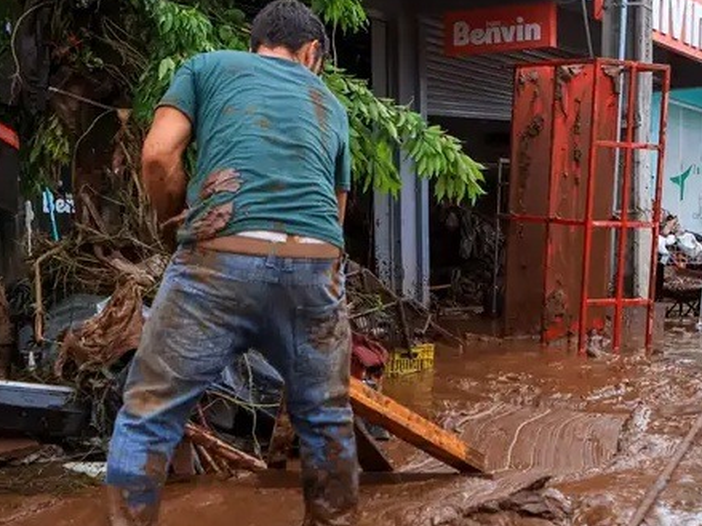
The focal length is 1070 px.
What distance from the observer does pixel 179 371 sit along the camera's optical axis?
2895 millimetres

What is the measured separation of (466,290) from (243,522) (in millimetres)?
8656

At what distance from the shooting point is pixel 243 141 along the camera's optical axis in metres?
3.02

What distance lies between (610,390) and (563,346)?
1.85 meters

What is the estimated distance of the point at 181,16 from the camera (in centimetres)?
497

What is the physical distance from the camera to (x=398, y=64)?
1085 centimetres

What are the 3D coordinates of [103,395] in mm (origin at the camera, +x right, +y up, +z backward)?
(-1051, -578, -4931)

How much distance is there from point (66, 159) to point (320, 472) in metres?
2.97

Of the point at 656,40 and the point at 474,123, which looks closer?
the point at 656,40

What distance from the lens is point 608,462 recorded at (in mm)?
4620

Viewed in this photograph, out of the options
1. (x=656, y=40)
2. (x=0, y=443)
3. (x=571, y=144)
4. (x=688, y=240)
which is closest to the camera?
(x=0, y=443)

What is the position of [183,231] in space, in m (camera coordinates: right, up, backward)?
(-0.44, 0.09, -3.02)

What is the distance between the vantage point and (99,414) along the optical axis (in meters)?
4.94

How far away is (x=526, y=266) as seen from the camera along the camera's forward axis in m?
8.72

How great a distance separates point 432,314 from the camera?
407 inches

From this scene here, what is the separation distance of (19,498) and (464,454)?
1.71 m

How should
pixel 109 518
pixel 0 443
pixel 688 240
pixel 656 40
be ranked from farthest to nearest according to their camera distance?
pixel 688 240 > pixel 656 40 > pixel 0 443 > pixel 109 518

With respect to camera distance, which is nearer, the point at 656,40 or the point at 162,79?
the point at 162,79

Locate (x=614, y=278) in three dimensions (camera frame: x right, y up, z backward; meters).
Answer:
(2.21, -0.13, -8.77)

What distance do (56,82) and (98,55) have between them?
24 centimetres

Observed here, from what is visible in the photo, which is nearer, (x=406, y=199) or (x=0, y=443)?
(x=0, y=443)

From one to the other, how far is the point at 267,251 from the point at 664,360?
5678mm

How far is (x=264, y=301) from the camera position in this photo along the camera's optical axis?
297 centimetres
